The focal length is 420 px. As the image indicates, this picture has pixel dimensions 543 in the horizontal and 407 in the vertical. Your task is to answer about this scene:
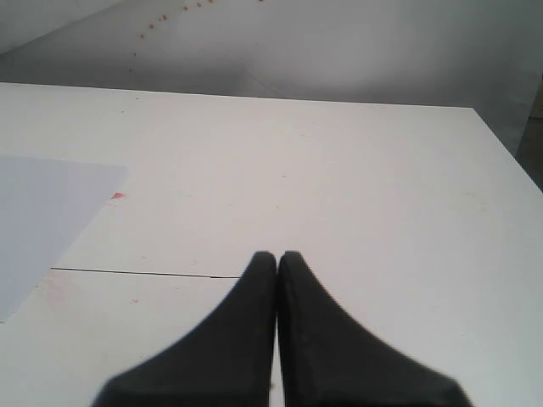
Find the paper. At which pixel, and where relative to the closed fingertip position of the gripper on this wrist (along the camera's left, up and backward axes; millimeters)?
(42, 216), offset (222, 3, -288)

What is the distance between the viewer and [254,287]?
0.303ft

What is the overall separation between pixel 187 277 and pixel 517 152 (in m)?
0.65

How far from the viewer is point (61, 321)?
0.31 metres

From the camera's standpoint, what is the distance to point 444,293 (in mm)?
346

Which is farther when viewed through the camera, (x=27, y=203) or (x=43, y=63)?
(x=43, y=63)

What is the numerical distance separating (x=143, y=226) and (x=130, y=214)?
0.02m

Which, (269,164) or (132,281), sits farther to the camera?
(269,164)

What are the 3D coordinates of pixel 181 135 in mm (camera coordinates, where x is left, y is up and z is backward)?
(117, 66, -554)

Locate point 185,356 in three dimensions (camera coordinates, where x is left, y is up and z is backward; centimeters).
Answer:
(1.3, -2.6, -6.4)

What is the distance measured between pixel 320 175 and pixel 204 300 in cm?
21.6

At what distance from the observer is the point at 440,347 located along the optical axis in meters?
0.30

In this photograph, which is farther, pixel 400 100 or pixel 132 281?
pixel 400 100

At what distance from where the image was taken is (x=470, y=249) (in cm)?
39.2

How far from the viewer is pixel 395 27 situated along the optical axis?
0.65 metres

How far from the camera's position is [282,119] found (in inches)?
23.81

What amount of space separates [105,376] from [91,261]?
11.3 cm

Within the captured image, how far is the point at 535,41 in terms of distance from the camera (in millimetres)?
637
